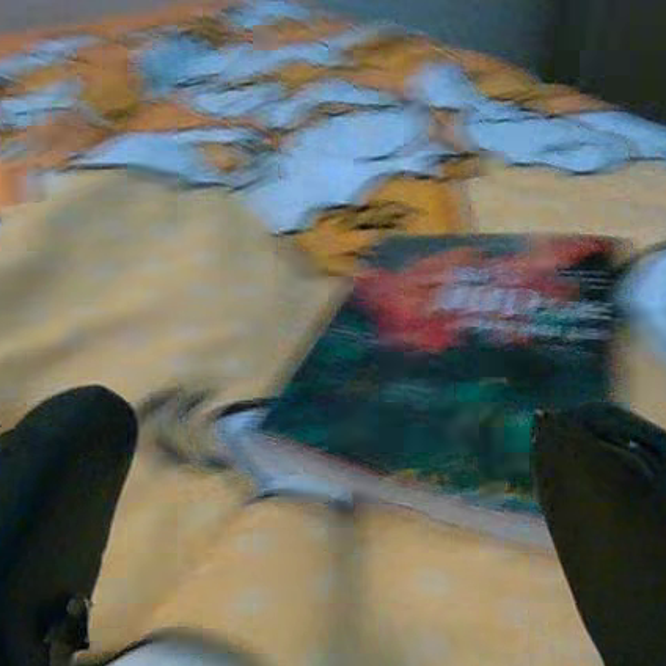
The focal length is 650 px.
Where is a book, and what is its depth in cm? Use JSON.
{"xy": [461, 333], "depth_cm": 30.9}
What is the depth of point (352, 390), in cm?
28.2
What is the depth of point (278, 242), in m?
0.39
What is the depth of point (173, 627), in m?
0.19
